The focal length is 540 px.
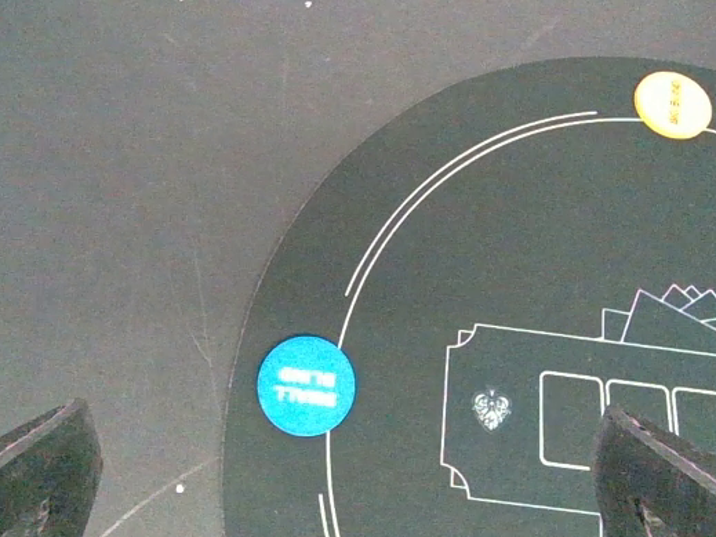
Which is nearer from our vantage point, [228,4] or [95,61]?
[95,61]

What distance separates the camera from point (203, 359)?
276 millimetres

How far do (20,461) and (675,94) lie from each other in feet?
1.32

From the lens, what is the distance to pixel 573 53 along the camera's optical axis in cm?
36.2

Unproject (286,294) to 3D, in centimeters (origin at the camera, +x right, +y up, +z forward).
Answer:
(-3.8, -1.4, 28.8)

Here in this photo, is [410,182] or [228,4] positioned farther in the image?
[228,4]

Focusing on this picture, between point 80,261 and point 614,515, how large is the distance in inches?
10.97

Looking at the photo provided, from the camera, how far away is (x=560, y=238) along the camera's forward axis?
0.31 m

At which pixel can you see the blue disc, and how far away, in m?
[305,385], 0.271 m

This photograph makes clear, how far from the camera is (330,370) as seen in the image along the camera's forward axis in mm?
275

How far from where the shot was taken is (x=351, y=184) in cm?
31.4

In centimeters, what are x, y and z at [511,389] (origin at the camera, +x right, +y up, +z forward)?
(7.8, -6.2, 28.1)

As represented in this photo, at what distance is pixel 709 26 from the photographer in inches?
14.91

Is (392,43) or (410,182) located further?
(392,43)

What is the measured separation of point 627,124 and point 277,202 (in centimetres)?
22.5

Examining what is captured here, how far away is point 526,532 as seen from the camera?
26.0 centimetres

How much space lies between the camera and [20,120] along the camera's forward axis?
313 millimetres

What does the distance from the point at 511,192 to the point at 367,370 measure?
0.14 meters
